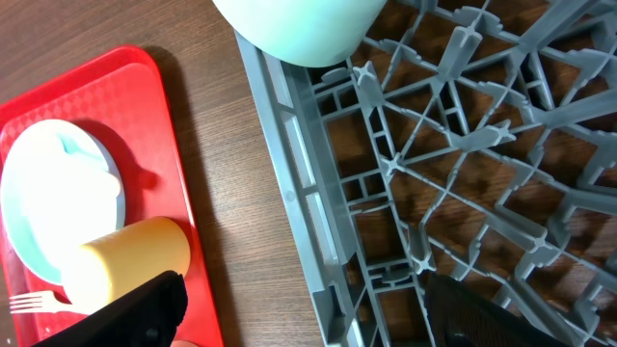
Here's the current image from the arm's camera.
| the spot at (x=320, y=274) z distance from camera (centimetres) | 16.7 |
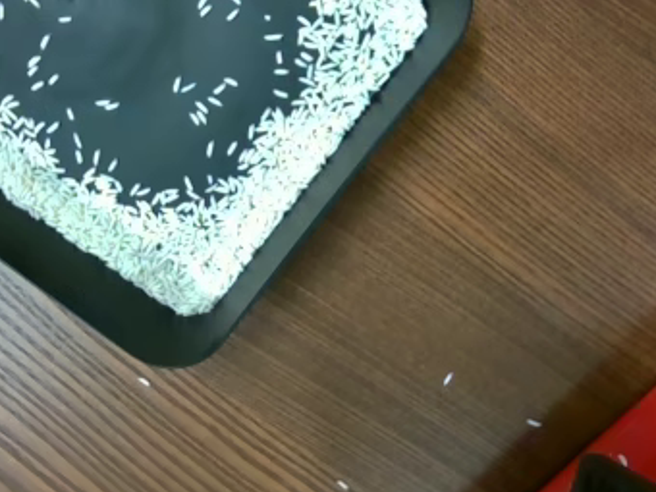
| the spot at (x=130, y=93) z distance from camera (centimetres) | 25.3 |
